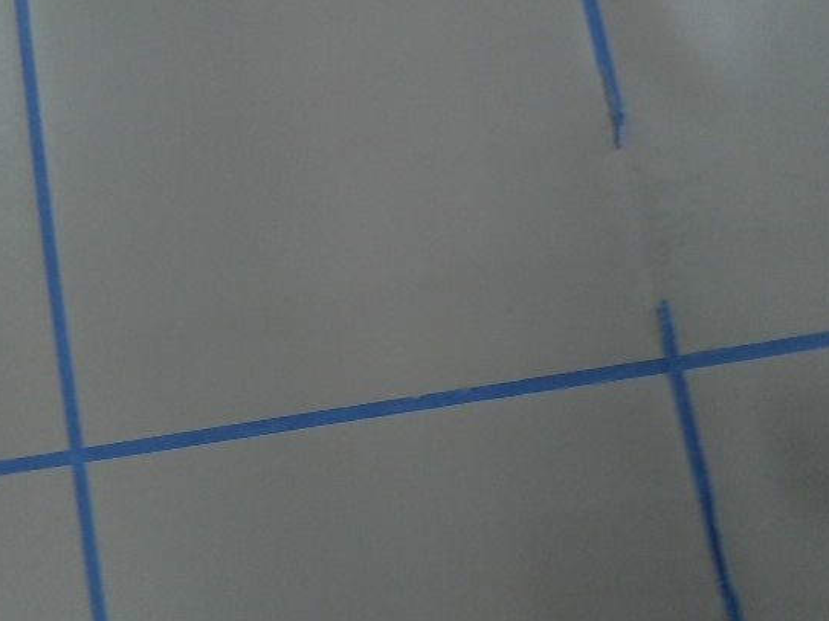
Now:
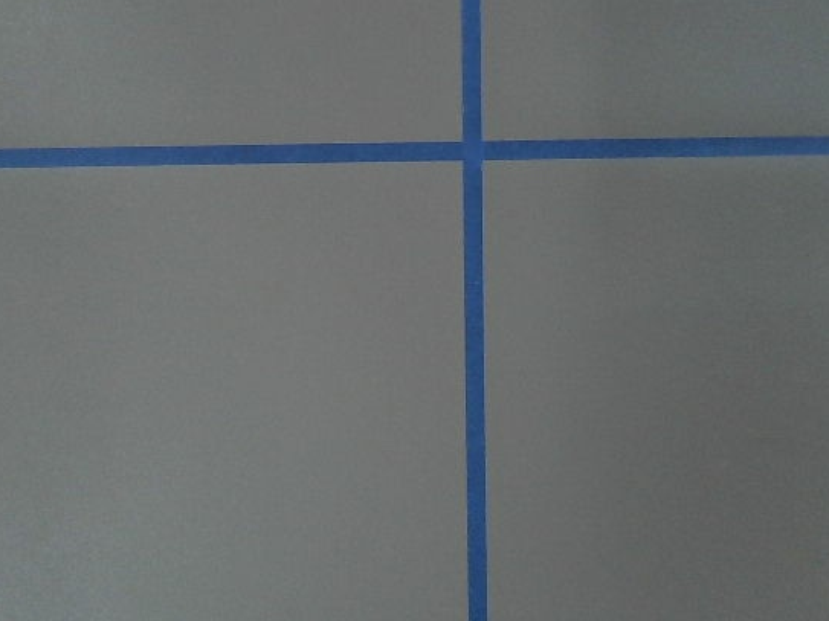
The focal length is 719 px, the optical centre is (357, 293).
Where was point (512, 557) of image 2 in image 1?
out of view
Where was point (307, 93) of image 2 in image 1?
[56, 418]
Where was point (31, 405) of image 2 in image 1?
out of view
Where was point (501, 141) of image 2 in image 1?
[203, 428]
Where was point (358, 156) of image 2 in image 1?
[100, 459]
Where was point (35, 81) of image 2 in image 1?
out of view
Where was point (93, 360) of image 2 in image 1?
out of view
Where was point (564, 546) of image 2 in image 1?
out of view
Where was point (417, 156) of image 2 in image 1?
[143, 451]
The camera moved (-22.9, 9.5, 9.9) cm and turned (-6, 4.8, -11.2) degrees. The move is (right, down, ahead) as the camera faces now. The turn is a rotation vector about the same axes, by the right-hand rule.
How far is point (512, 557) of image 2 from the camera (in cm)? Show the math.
In image 1: out of view, so can't triangulate
Depth: about 38.1 cm
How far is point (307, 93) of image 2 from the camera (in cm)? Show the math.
In image 1: (56, 418)
Lens distortion: small
Without the rotation = (56, 418) rotated by (6, -4.8, 11.2) degrees = (-26, 277)
Parallax in x = -26 - 307 = -333 px
Pixels from centre = -26 - 357 = -383 px
Depth = (focal length * move right - pixels from centre * move ahead) / parallax = (719 * (-22.9) - (-383) * 9.9) / (-333) = (-16465.1 - (-3791.7)) / (-333) = -12673.4 / (-333) = 38.1 cm
